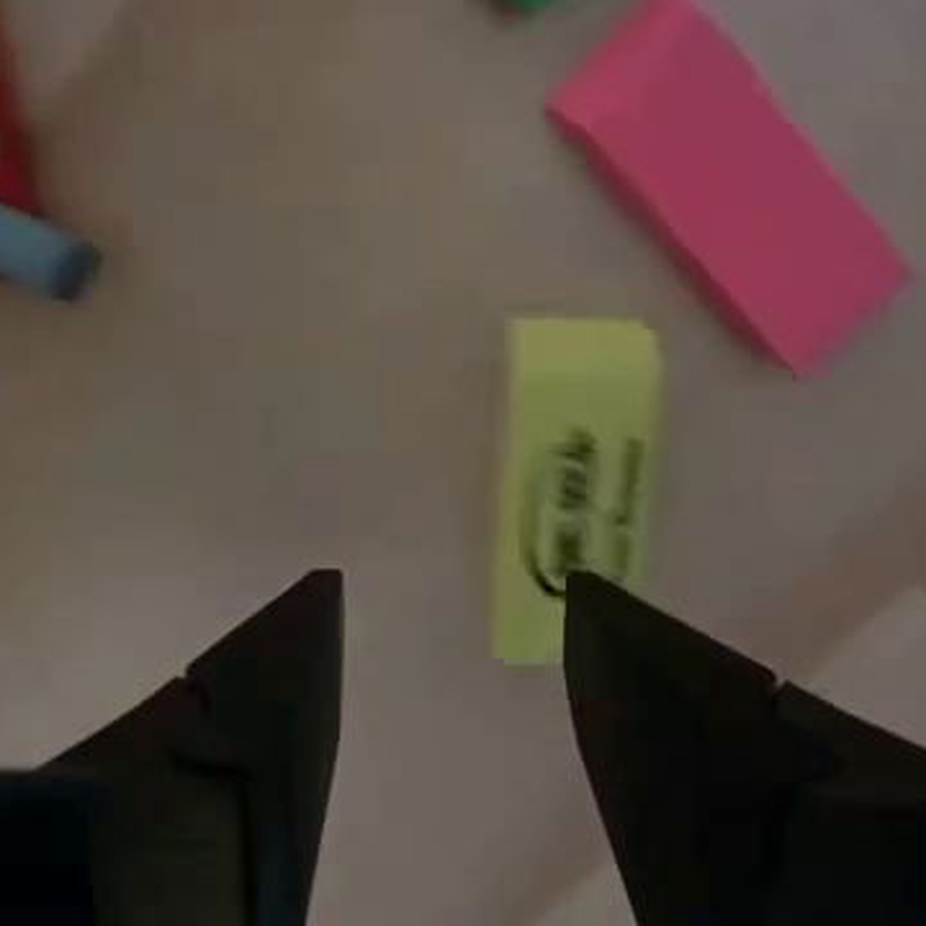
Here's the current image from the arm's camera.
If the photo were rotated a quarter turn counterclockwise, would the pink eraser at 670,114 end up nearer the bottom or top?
Top

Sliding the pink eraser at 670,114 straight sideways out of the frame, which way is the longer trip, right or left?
Left

